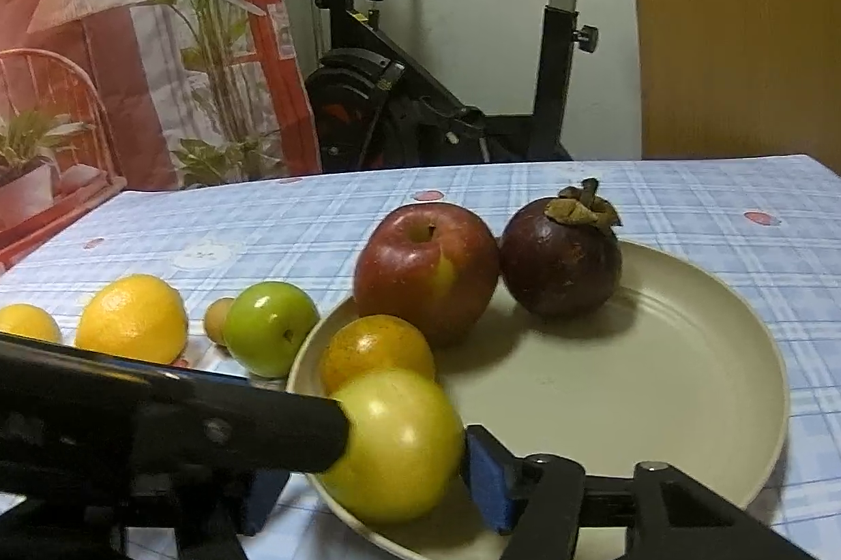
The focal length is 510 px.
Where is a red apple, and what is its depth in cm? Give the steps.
Position in the image: (430, 264)
Edge pixels: (367, 242), (492, 295)
Size in pixels = sqrt((492 - 367)^2 + (295 - 242)^2) = 136 px
True size ≈ 5.8 cm
Distance from the camera = focal length * true size / size in pixels = 510 * 5.8 / 136 = 21.8 cm
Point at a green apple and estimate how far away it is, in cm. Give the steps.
Position in the image: (267, 323)
Edge pixels: (243, 366), (291, 284)
Size in pixels = sqrt((291 - 243)^2 + (366 - 284)^2) = 95 px
True size ≈ 4.4 cm
Distance from the camera = focal length * true size / size in pixels = 510 * 4.4 / 95 = 23.6 cm
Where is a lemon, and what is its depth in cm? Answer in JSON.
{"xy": [138, 317], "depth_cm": 23.7}
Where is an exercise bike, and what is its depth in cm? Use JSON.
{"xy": [381, 110], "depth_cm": 114.2}
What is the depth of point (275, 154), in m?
1.180
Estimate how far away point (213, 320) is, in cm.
26.6
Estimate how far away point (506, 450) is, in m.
0.116
